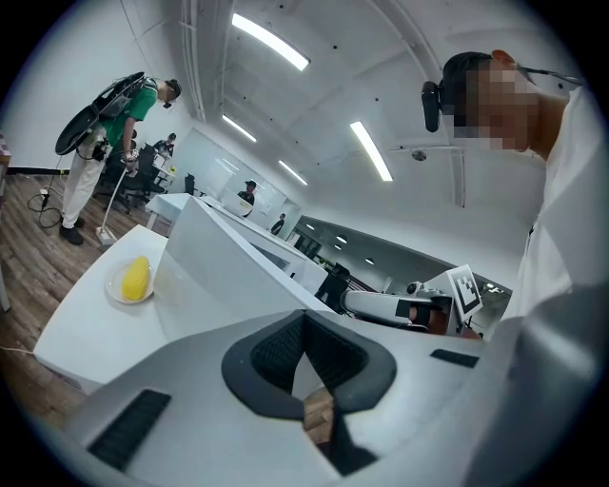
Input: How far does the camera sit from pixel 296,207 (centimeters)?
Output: 591.2 cm
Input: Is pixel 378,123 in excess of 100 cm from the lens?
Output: yep
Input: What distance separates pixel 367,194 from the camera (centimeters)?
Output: 404.7 cm
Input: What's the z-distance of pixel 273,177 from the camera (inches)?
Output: 206.4 in
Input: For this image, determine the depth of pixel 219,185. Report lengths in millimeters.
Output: 4403 mm
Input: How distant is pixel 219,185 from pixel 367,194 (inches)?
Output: 194.1 in
